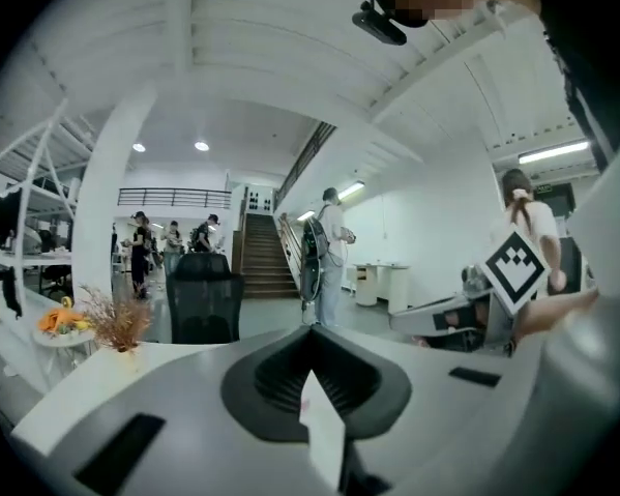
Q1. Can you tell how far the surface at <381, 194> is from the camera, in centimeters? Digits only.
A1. 284

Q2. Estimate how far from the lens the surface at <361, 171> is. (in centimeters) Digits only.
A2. 281

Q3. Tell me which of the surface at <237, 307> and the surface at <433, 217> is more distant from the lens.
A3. surface at <433, 217>

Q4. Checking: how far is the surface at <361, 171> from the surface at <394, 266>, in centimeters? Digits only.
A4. 194

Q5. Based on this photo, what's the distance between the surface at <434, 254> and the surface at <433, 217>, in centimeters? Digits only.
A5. 53

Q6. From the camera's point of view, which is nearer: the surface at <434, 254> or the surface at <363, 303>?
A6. surface at <434, 254>

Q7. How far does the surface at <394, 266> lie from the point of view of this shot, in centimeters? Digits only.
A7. 202

